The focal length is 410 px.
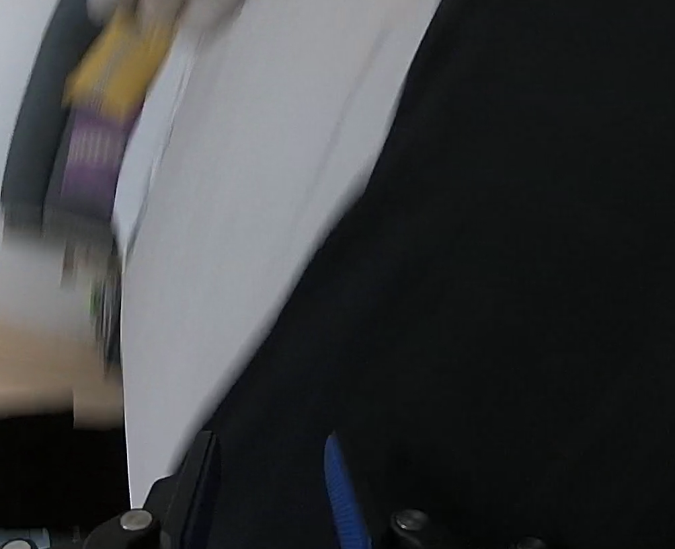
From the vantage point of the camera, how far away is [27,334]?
1522 mm

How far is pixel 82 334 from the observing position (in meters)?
1.732

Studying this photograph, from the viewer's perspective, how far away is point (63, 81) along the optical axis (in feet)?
3.911

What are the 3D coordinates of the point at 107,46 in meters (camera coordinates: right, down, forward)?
(-0.750, -0.838, 1.146)

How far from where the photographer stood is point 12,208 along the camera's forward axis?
126.9 centimetres

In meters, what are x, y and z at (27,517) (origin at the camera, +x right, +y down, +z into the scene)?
(-0.865, 0.674, 0.792)

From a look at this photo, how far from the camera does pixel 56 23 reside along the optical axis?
3.612 ft

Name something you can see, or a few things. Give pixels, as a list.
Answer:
- pants (571, 273)

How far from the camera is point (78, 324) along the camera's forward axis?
5.600 feet

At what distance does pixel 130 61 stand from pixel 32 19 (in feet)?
1.803

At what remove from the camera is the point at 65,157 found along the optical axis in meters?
1.276

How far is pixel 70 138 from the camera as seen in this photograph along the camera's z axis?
1.259 metres
